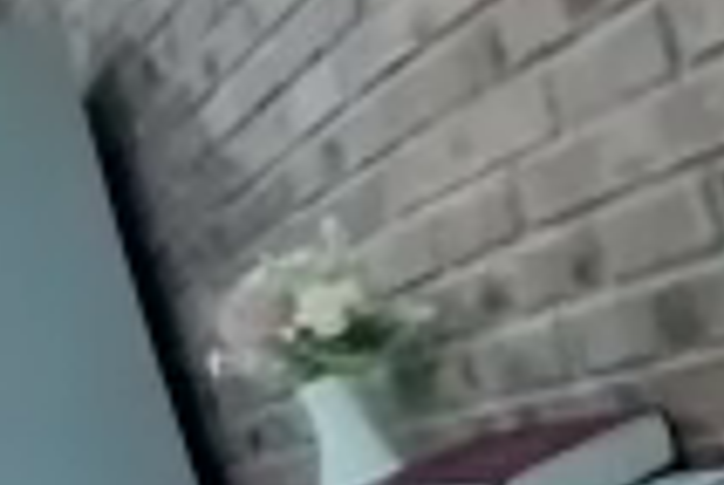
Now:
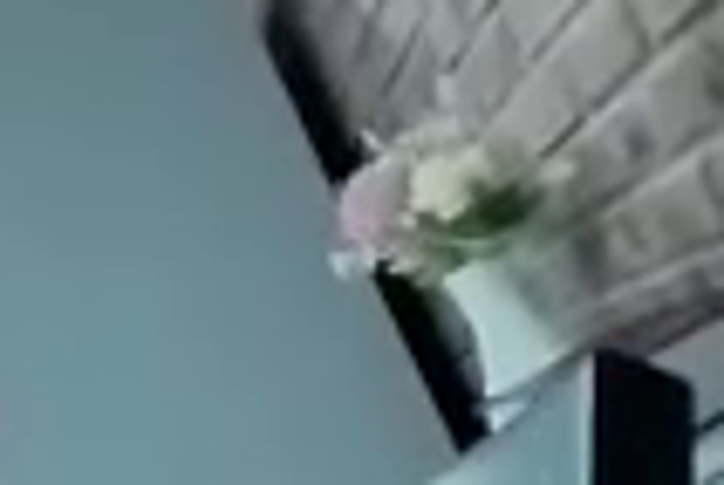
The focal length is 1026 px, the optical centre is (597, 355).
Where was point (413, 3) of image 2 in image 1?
[276, 140]
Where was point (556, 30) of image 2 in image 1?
[433, 196]
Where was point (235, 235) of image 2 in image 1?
[32, 308]
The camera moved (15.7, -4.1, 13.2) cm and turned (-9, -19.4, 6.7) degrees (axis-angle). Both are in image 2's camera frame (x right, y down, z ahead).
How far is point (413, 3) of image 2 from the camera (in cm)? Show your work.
In image 1: (276, 140)
Lens distortion: too large to triangulate
Depth ≈ 90.6 cm
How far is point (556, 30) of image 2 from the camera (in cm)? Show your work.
In image 1: (433, 196)
Lens distortion: too large to triangulate
Depth ≈ 70.5 cm
